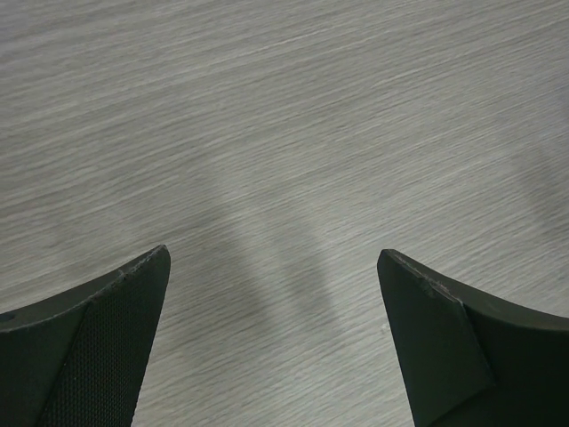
What distance is the spot at (340,364) from the camera at?
1) 10.7 cm
2) 15.5 cm
3) 22.4 cm
4) 7.4 cm
Answer: 3
Can you tell how far the spot at (544,212) is from the camera?
1) 18.2 cm
2) 26.6 cm
3) 38.8 cm
Answer: 2
Can you tell how far the spot at (194,253) is from the camera?
1) 21.8 cm
2) 45.5 cm
Answer: 1
What is the depth value of the spot at (262,70)?
1) 24.4 cm
2) 12.1 cm
Answer: 1
So how far away from us is the spot at (120,122) in this picture?
1) 22.2 cm
2) 12.1 cm
Answer: 1
